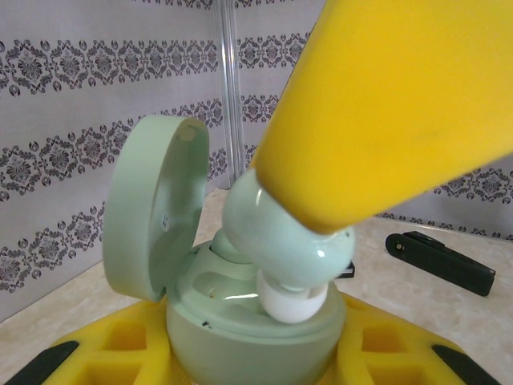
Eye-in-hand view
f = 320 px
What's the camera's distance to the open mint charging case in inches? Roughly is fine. 2 inches
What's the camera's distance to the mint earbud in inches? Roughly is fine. 2 inches
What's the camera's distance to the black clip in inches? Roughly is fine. 19 inches
